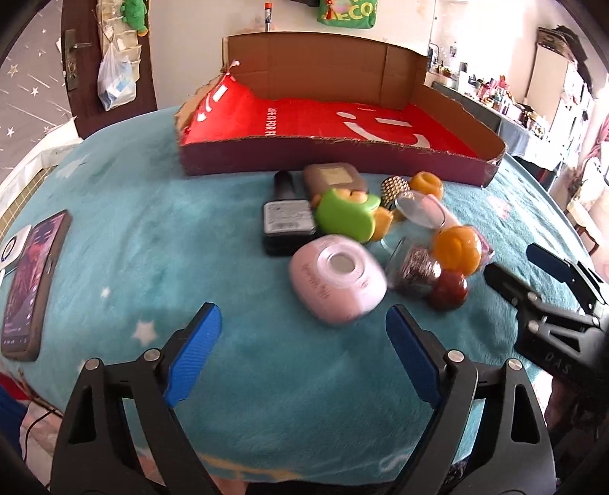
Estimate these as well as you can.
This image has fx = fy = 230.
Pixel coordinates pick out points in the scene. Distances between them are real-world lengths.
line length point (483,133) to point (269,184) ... 11.2 inches.
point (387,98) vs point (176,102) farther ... Point (176,102).
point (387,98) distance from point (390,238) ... 14.4 inches.
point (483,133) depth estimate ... 8.5 inches.
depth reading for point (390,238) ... 6.5 inches.
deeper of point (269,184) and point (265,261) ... Point (269,184).
